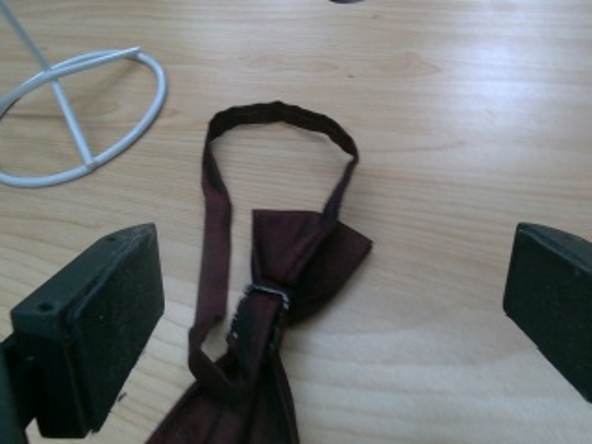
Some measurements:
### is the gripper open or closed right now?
it's open, with a wide gap between the two jaws.

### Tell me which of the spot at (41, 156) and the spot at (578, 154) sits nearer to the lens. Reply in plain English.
The spot at (41, 156) and the spot at (578, 154) differ in depth, and the closer of them is the spot at (578, 154).

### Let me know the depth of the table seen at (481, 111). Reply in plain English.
Relative to the camera, the table seen at (481, 111) sits at a depth of 22.8 cm.

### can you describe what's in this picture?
a dark maroon bow tie with a neck strap is lying on a light wood-grain surface. there's a pale wire ring with a straight rod across it at the upper left. dark gripper jaws show at the left and right edges.

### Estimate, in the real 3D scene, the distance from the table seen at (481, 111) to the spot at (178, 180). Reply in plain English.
The Euclidean distance from the table seen at (481, 111) to the spot at (178, 180) measures 18.0 cm.

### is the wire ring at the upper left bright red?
no, it's a pale whitish grey.

